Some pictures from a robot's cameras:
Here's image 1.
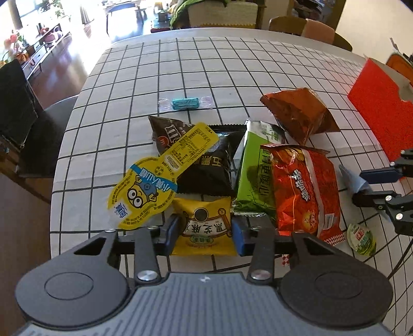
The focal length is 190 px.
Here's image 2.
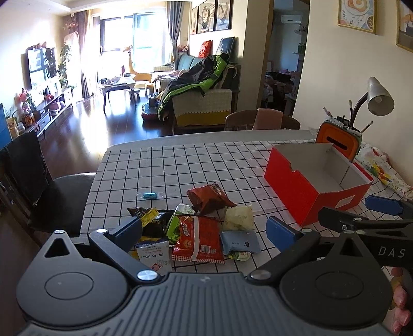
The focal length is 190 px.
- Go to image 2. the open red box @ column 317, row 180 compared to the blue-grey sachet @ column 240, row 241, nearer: The blue-grey sachet
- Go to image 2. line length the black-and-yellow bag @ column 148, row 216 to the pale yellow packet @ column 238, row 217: 182 mm
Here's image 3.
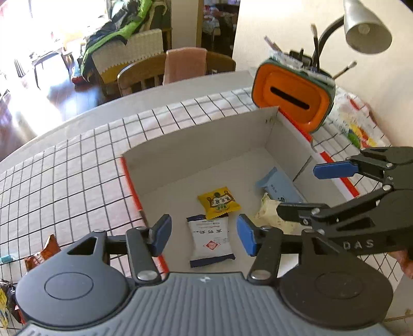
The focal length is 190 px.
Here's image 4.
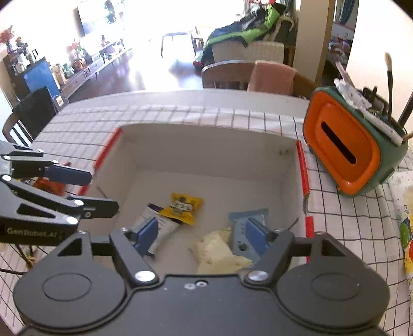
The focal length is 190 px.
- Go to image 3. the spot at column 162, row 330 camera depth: 36 mm
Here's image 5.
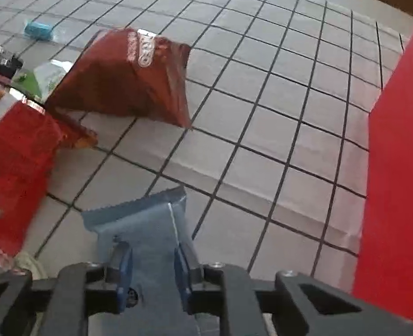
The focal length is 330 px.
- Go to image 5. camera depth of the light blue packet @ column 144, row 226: 135 mm
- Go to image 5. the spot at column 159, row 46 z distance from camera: 218 mm
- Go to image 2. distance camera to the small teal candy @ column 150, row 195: 464 mm
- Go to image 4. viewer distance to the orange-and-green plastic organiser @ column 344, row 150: 256 mm
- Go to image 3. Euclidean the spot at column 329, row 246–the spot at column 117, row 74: 1965 mm
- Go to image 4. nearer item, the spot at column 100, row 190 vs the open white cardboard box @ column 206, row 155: The spot at column 100, row 190
